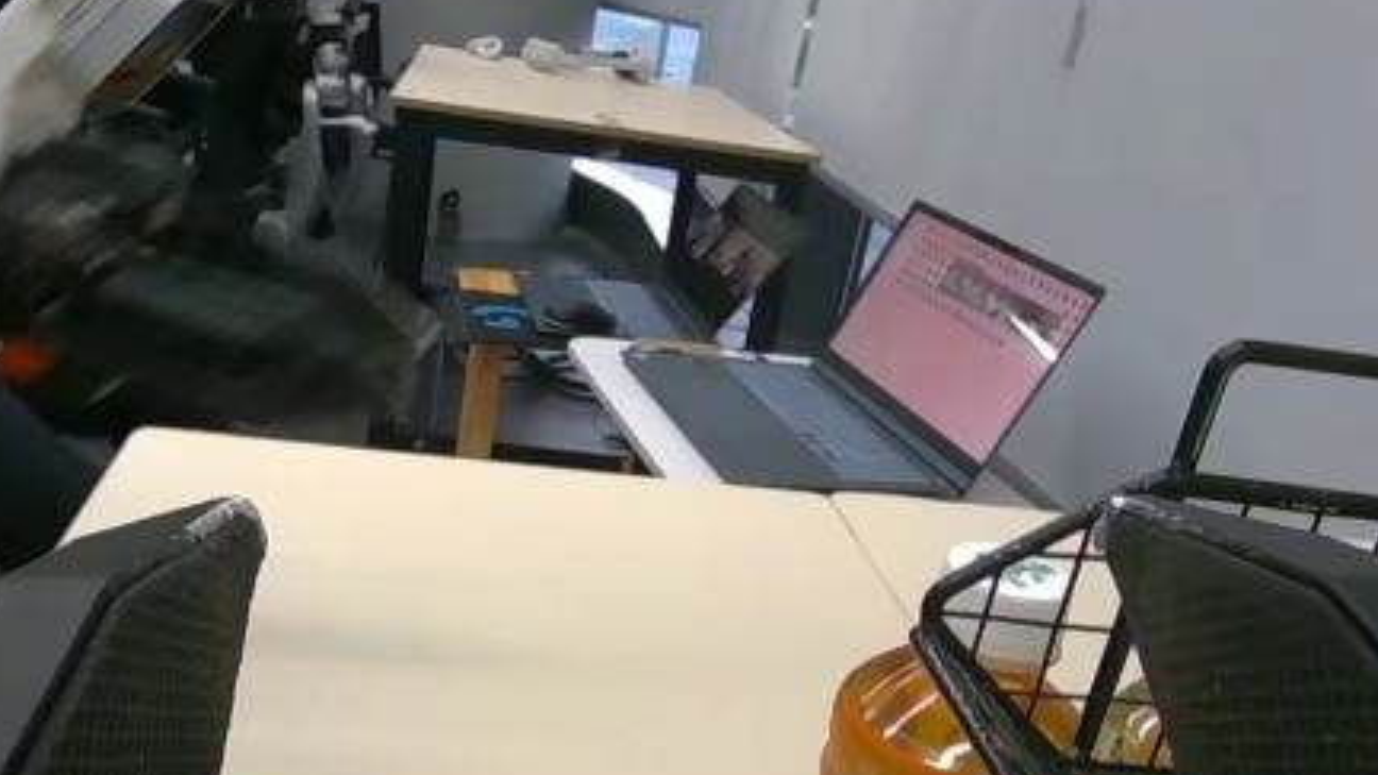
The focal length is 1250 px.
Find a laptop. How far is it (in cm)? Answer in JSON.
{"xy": [961, 320], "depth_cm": 118.9}
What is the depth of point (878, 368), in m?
1.28
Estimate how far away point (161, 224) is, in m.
0.29
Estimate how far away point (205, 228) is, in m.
0.30
